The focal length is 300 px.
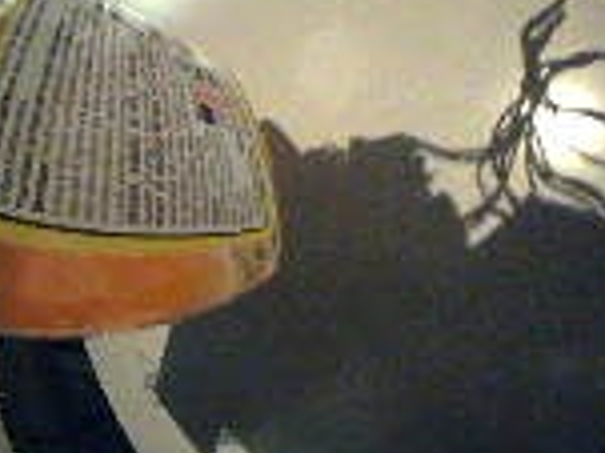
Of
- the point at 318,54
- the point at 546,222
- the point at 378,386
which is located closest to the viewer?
the point at 546,222

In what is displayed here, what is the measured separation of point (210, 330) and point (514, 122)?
0.564 feet

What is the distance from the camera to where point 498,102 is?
84 mm

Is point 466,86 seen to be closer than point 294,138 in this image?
Yes

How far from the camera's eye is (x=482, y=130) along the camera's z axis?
3.46 inches

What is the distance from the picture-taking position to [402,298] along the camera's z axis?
0.348 ft

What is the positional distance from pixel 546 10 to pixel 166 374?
0.281 m

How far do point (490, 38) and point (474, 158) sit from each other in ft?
0.151

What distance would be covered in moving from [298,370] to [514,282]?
0.091 m

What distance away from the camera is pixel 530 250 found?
0.264 feet

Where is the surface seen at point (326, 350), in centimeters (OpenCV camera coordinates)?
(0.9, 5.1, 12.4)

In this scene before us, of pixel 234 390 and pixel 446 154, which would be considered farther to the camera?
pixel 234 390

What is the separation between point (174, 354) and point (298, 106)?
17.2cm

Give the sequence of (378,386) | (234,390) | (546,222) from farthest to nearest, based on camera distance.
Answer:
1. (234,390)
2. (378,386)
3. (546,222)

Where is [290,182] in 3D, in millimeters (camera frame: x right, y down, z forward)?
(-5, -20, 138)

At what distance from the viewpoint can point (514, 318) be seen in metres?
0.083

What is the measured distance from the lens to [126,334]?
0.761 ft

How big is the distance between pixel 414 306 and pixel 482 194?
4.4 centimetres

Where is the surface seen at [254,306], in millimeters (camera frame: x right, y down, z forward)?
(-23, 39, 148)

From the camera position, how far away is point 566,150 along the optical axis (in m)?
0.072

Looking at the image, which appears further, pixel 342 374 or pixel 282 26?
pixel 282 26

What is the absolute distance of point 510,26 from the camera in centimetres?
7.7

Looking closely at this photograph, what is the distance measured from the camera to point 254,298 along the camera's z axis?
0.148 meters
